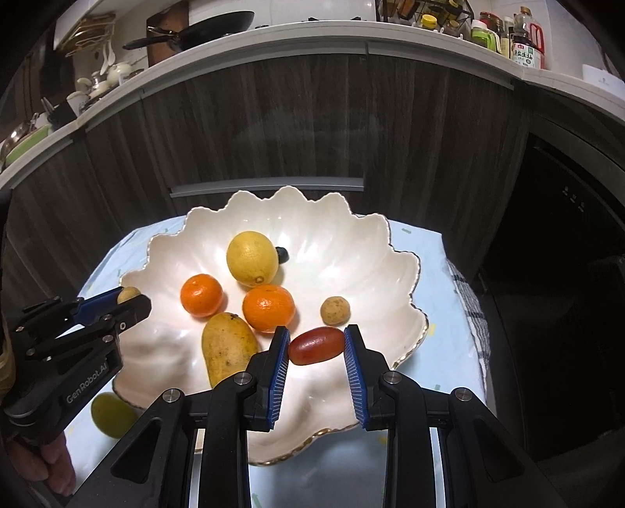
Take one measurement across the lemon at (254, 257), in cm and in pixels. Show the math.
True size ≈ 5.3 cm
Edges: (227, 265), (277, 251)
Size in pixels = √((277 − 227)² + (265 − 251)²) = 52 px
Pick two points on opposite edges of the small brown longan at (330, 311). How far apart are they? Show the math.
True size ≈ 2.7 cm
Edges: (320, 311), (350, 311)
Size in pixels = 350 − 320 = 30 px
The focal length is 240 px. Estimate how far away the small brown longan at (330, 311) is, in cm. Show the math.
Distance from the camera = focal length × true size ÷ size in pixels = 240 × 2.7 ÷ 30 = 21.6 cm
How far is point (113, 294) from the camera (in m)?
0.14
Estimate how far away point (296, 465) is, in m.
0.14
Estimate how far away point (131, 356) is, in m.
0.15
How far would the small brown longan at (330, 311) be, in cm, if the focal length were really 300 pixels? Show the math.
Distance from the camera = focal length × true size ÷ size in pixels = 300 × 2.7 ÷ 30 = 27.0 cm
